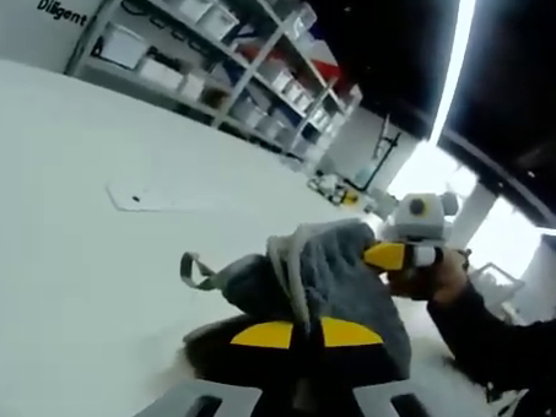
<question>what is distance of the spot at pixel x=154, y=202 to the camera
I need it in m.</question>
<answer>Close to 0.304 metres.</answer>
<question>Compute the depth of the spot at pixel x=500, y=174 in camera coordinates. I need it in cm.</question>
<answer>Around 388.2 centimetres.</answer>
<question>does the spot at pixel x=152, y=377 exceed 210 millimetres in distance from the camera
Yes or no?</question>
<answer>No</answer>
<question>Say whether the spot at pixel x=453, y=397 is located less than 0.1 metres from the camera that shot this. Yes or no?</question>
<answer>No</answer>
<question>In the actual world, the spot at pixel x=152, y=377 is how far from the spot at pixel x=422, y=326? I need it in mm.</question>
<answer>Just about 499 millimetres.</answer>
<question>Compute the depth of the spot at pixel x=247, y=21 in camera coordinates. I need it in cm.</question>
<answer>That's 243.5 centimetres.</answer>
